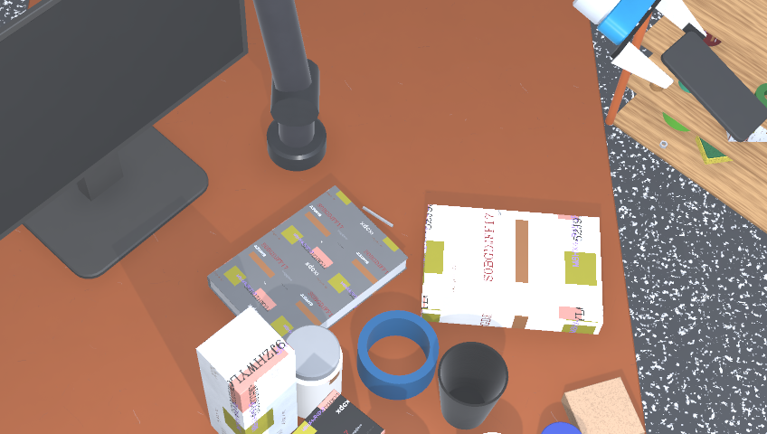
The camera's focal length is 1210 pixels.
<question>Which one is deeper in the image, the box at pixel x=249, y=378 or the surface at x=591, y=408?</question>
<answer>The surface at x=591, y=408.</answer>
<question>So how far is the jar at pixel x=315, y=365 from the phone at pixel x=714, y=86? I need it in feet. Roughly is fine.</question>
<answer>2 ft.</answer>
<question>Estimate the distance from the camera to the phone at pixel x=714, y=86. I need it in feet. Roughly is fine.</question>
<answer>5 ft.</answer>
<question>What's the distance from my viewpoint to the monitor at pixel x=95, y=108? I need it in feet. Roughly is fine.</question>
<answer>5 ft.</answer>
<question>Give me the depth of the jar at pixel x=315, y=365. I need it in feet. Roughly is fine.</question>
<answer>4 ft.</answer>
<question>I need to know: is the surface at x=189, y=187 over 2 ft from the camera? (yes/no)</question>
<answer>Yes.</answer>
